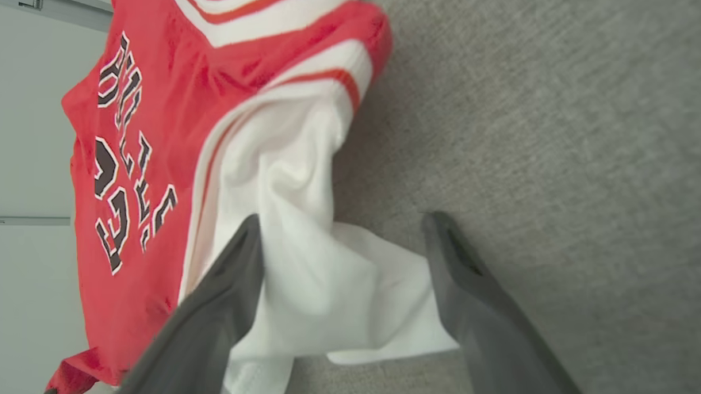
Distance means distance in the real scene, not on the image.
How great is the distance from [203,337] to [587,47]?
0.09 metres

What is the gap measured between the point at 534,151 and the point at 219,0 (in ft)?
0.38

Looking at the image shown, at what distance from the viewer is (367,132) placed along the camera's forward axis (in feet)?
0.36

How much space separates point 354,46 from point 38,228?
151.8 centimetres

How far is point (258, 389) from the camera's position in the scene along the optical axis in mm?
141

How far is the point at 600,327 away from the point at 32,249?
1544 mm

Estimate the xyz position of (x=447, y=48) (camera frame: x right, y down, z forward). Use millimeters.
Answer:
(22, -34, 91)

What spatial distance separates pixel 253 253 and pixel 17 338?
150.0cm

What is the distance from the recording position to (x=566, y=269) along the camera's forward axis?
0.08 meters

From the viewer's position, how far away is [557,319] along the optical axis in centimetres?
8.4

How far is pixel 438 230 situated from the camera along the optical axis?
0.09 metres

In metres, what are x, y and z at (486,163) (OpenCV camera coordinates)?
(0.030, -0.007, 0.088)

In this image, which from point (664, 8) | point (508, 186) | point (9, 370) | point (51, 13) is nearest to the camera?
point (664, 8)

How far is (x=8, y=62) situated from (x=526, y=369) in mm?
991

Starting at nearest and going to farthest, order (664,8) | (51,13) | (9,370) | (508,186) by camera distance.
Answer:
(664,8)
(508,186)
(51,13)
(9,370)

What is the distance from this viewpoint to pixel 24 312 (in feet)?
3.80

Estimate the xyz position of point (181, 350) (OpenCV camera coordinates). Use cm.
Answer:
(-2.9, 2.7, 6.7)

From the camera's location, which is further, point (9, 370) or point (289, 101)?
point (9, 370)

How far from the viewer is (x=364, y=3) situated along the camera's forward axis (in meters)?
0.10

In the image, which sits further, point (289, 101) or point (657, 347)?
point (289, 101)

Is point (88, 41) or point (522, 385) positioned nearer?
point (522, 385)

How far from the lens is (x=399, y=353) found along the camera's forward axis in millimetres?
106

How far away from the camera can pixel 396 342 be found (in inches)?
4.13
